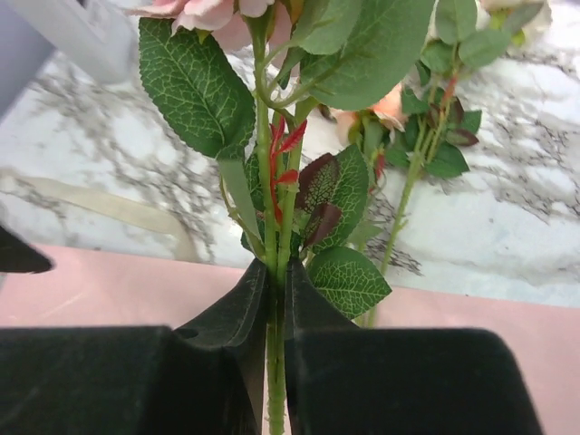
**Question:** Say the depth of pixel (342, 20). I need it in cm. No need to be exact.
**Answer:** around 9 centimetres

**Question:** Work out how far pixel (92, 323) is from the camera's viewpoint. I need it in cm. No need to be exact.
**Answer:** around 37 centimetres

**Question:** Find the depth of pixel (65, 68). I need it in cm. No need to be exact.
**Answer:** around 47 centimetres

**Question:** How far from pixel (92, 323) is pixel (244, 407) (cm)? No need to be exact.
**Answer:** around 37 centimetres

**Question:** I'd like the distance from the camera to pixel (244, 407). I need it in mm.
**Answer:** around 63 millimetres

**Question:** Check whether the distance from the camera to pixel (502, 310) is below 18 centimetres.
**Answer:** no

